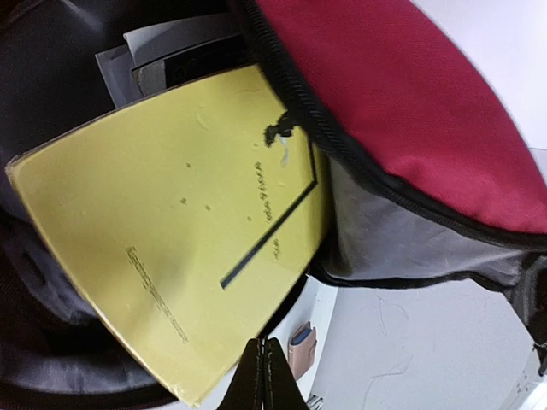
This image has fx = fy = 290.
Does dragging the grey-white book at (x=172, y=51) leftward take it away from the middle of the image? Yes.
Should a centred tool travel towards or away from the left side of the frame to grab the grey-white book at (x=172, y=51)? Towards.
Suppose the yellow book at (x=189, y=231) moved straight down the image without any sideways drift. Would it end up in the right half of the frame? No.
